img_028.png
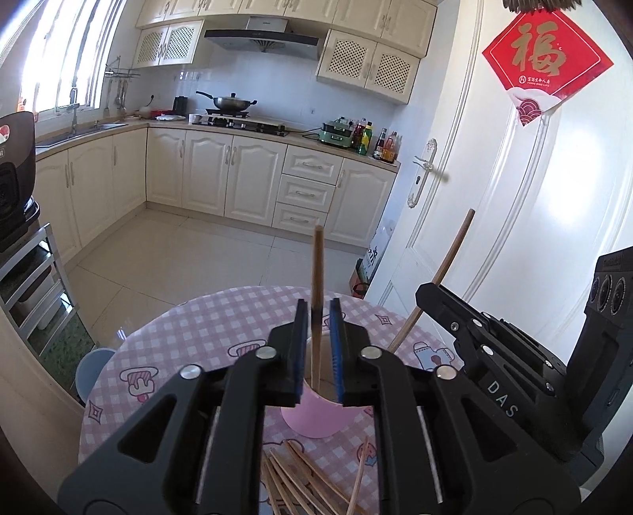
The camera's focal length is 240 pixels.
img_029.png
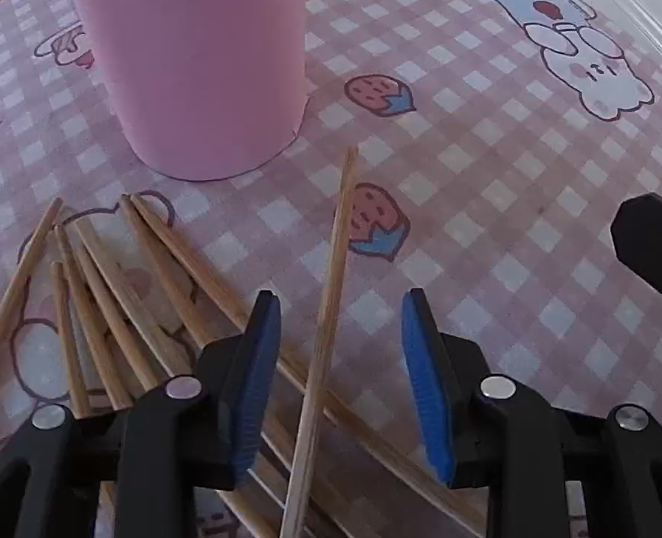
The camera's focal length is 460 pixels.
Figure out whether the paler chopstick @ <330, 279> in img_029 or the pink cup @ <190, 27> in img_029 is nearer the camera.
the pink cup

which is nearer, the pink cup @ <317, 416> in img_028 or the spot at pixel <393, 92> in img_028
The pink cup @ <317, 416> in img_028, I think.

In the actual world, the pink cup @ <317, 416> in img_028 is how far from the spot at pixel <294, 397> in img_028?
I'd say 0.15 meters.

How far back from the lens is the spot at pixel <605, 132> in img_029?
Roughly 0.19 meters from the viewpoint.

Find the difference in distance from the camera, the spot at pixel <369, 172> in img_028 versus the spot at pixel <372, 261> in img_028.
It's 0.35 meters deeper.

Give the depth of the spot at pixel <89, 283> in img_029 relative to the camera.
Roughly 0.14 meters.

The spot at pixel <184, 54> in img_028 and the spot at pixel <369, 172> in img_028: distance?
It's about 1.89 meters.

